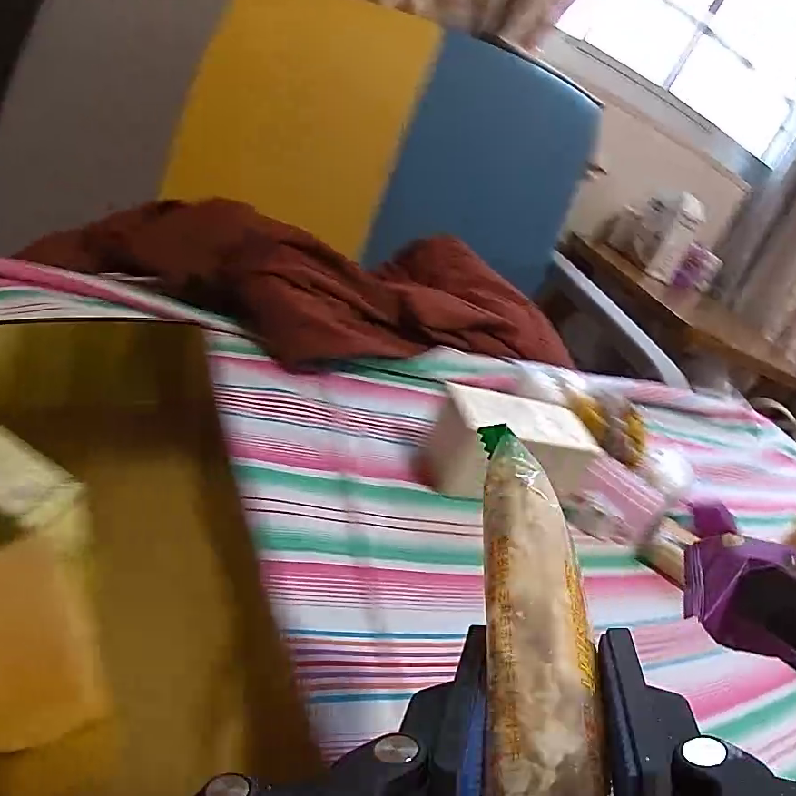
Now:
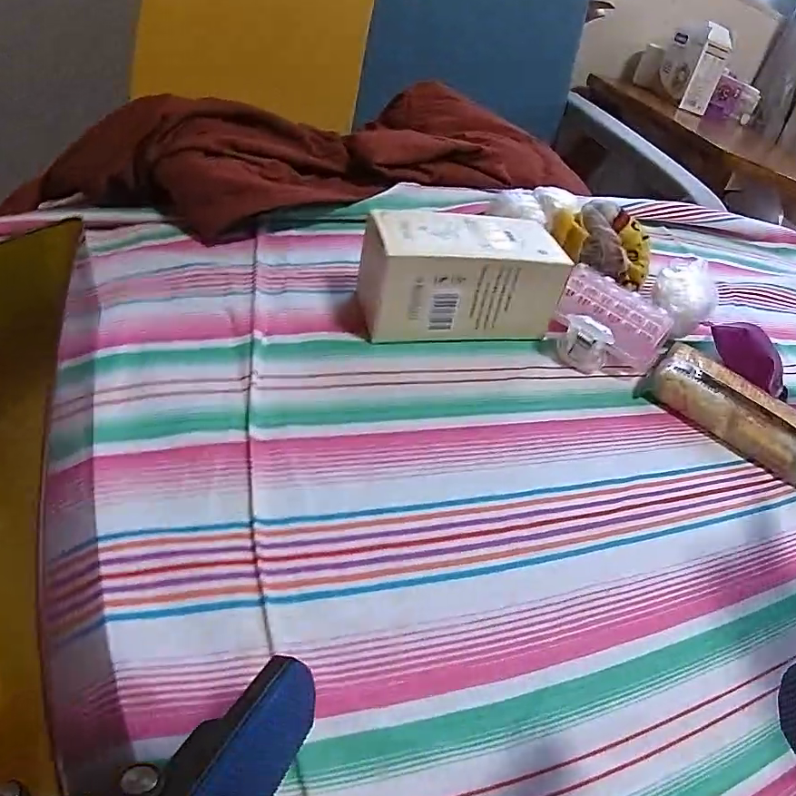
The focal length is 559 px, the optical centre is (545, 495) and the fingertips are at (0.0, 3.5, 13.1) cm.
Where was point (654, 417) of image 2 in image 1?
[649, 577]
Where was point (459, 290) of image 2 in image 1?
[515, 465]
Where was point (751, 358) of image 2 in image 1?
[718, 533]
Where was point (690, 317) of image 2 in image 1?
[674, 496]
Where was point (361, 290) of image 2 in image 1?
[430, 448]
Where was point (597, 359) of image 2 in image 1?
[607, 528]
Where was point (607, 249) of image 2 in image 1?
[616, 436]
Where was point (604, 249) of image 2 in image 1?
[615, 436]
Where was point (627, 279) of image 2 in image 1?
[628, 461]
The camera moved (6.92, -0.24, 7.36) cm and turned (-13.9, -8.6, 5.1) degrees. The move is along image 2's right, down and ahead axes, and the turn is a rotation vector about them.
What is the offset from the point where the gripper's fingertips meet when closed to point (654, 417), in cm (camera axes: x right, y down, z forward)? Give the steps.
Match in image 1: (649, 577)
Lens distortion: small
Without the rotation = (649, 577) rotated by (13.9, 8.6, -5.1) degrees = (740, 427)
Parallax in x = 740 - 654 = 86 px
Pixels from centre = 740 - 545 = 195 px
Depth = (focal length × move right - pixels from centre × move ahead) / parallax = (559 × 6.92 - 195 × 7.36) / 86 = (3868.28 - 1435.2) / 86 = 2433.08 / 86 = 28.3 cm
Right of the camera ≈ 5.7 cm
Down from the camera ≈ -4.1 cm
Offset = (right, down, depth) - fingertips = (5.7, -4.1, 28.3) - (0.0, 3.5, 13.1) = (5.7, -7.6, 15.2) cm
Between the fingers? no
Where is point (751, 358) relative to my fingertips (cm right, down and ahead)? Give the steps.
Match in image 1: (718, 533)
Lens distortion: too large to triangulate
Depth by eye ≈ 31.5 cm
Right of the camera ≈ 12.5 cm
Down from the camera ≈ -8.3 cm
Offset = (right, down, depth) - fingertips = (12.5, -8.3, 31.5) - (0.0, 3.5, 13.1) = (12.5, -11.8, 18.4) cm
Between the fingers? no
